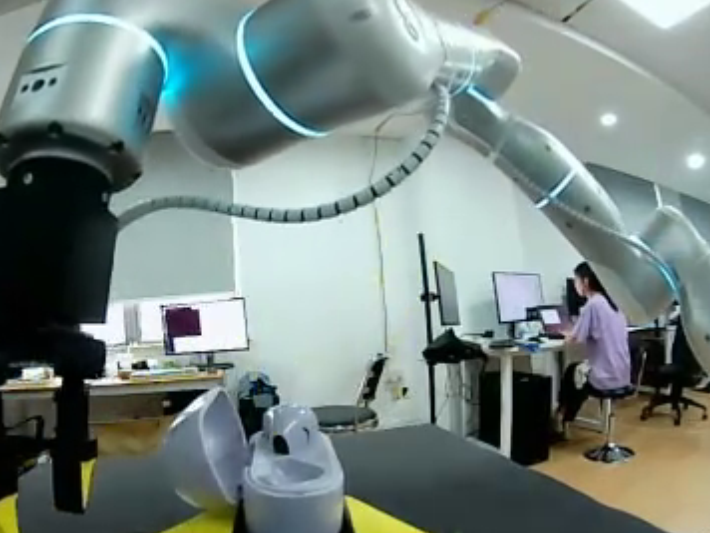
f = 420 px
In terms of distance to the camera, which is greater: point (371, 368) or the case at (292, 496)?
point (371, 368)
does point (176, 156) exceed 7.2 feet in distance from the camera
Yes.
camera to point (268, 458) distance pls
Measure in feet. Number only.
0.3
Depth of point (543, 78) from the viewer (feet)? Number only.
8.0
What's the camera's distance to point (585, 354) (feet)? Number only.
7.5
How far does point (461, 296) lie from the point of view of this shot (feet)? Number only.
10.5
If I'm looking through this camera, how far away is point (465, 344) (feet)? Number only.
7.5
